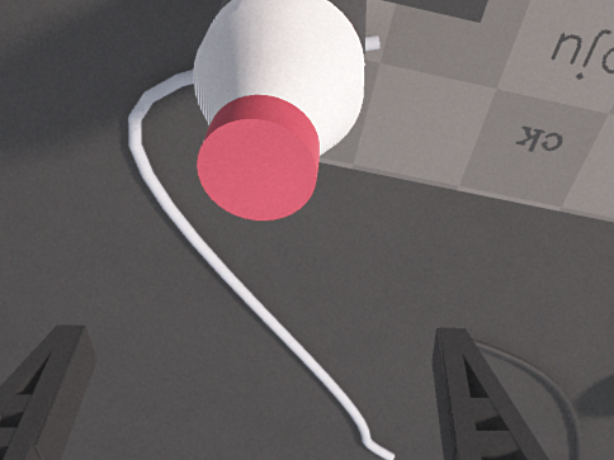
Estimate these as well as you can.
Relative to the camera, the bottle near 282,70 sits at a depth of eighteen centimetres.
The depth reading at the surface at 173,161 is thirty-six centimetres.
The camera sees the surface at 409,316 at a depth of forty-two centimetres.
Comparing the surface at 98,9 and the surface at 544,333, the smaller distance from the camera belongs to the surface at 98,9.
